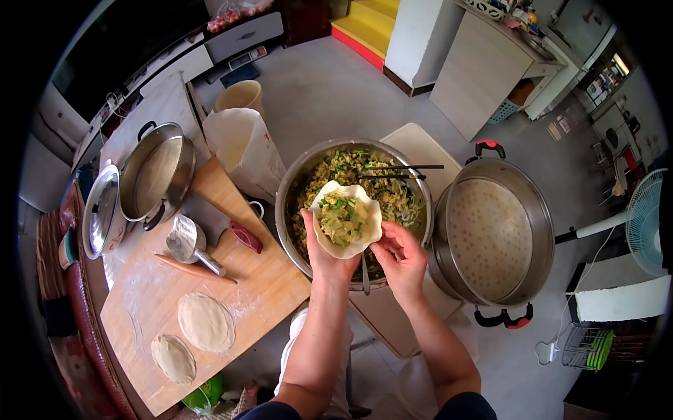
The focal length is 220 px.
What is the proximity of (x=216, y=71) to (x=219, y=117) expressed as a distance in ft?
4.088

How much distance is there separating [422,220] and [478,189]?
19.2 centimetres

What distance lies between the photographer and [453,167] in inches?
22.22

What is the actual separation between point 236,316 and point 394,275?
15.01 inches

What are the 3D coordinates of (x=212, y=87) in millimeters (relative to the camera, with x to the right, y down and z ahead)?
(-979, -963, 1274)

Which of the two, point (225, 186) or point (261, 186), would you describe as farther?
point (261, 186)

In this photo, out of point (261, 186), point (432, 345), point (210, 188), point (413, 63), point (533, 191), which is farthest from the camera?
point (413, 63)

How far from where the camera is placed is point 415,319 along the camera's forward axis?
0.302m

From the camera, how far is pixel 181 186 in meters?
0.520

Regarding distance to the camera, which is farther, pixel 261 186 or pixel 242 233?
pixel 261 186

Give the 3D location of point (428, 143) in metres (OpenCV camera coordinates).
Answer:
(0.279, -0.208, 0.597)

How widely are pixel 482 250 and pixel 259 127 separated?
27.99 inches

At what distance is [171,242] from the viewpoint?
0.470 meters

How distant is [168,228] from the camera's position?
1.658ft

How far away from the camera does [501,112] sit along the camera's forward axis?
99.6 centimetres

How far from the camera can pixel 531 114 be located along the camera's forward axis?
114.0 cm

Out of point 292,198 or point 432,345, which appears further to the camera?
point 292,198

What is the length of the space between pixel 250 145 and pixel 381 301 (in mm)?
561

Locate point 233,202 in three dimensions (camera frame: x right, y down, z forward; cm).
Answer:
(-26.8, -2.2, 52.0)

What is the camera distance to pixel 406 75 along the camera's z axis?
1.096 m

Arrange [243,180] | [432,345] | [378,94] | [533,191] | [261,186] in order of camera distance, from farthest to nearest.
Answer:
[378,94]
[261,186]
[243,180]
[533,191]
[432,345]

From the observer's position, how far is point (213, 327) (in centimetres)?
40.9

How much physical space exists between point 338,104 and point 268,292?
1162mm
